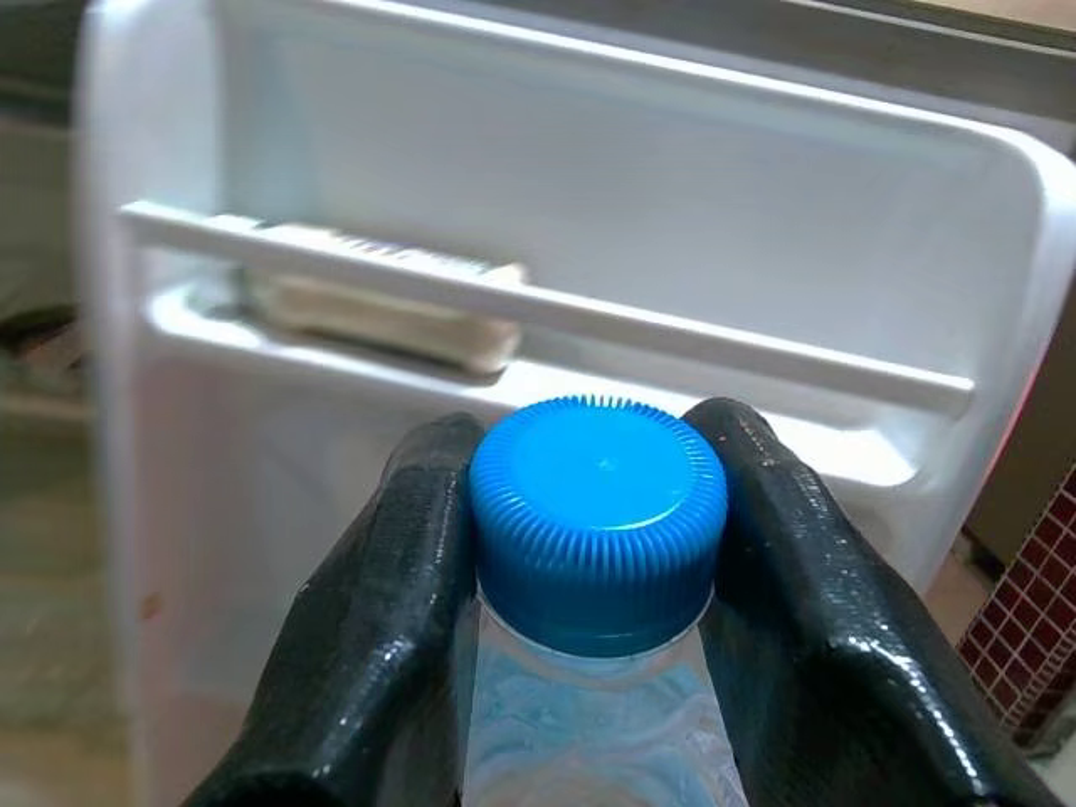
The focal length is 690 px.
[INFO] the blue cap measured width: 0.026m
